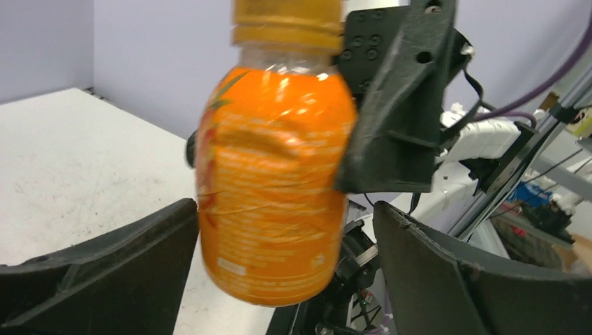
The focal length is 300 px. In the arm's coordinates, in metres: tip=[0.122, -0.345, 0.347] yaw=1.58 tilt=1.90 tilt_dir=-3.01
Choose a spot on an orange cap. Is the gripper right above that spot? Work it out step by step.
Orange cap: at (288, 22)
Spot straight below the gripper: (284, 205)
Offset right in the picture ≈ -0.025 m
Offset up in the picture ≈ -0.015 m, after correcting for the viewing angle (in raw pixels, the point is above the landing spot)
Picture right, in the arm's axes = (cos(yaw), sin(yaw)) = (cos(1.58), sin(1.58)) = (-0.009, 1.000)
Picture up, in the arm's axes = (-sin(yaw), cos(yaw)) = (-1.000, -0.009)
Move = offset right * picture right + offset up * picture up = -0.025 * (-0.009, 1.000) + (-0.015) * (-1.000, -0.009) = (0.015, -0.025) m
New position = tip + move = (0.122, -0.345) + (0.015, -0.025) = (0.137, -0.370) m
Distance to move = sqrt(0.015^2 + (-0.025)^2) = 0.029 m
Lined up (within 0.02 m)? 0.029 >= 0.02, so no
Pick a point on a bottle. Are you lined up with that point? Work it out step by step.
Bottle: at (278, 118)
Spot straight below the gripper: (284, 205)
Offset right in the picture ≈ -0.019 m
Offset up in the picture ≈ -0.029 m, after correcting for the viewing angle (in raw pixels, the point is above the landing spot)
Picture right, in the arm's axes = (cos(yaw), sin(yaw)) = (cos(1.58), sin(1.58)) = (-0.009, 1.000)
Picture up, in the arm's axes = (-sin(yaw), cos(yaw)) = (-1.000, -0.009)
Move = offset right * picture right + offset up * picture up = -0.019 * (-0.009, 1.000) + (-0.029) * (-1.000, -0.009) = (0.029, -0.019) m
New position = tip + move = (0.122, -0.345) + (0.029, -0.019) = (0.151, -0.364) m
Distance to move = sqrt(0.029^2 + (-0.019)^2) = 0.035 m
Lined up (within 0.02 m)? 0.035 >= 0.02, so no
